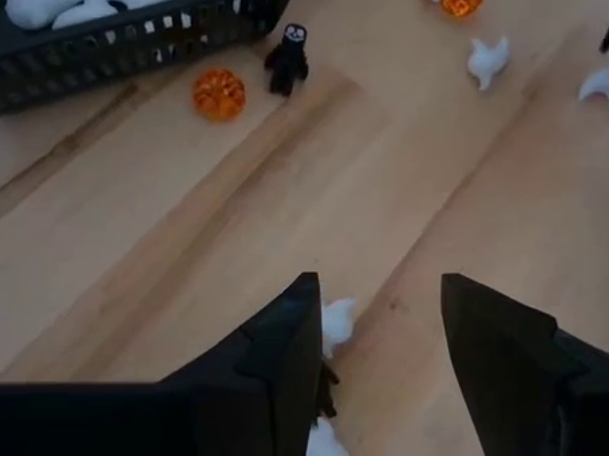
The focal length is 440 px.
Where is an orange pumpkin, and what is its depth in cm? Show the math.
Location: (218, 92)
Edge pixels: (218, 68), (218, 122)
Size in the image = 122 - 68 = 54 px
True size ≈ 2.4 cm
Depth = focal length × true size / size in the image = 440 × 2.4 / 54 = 19.6 cm
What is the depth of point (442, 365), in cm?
19.8
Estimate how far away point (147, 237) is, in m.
0.181
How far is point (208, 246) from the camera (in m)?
0.186
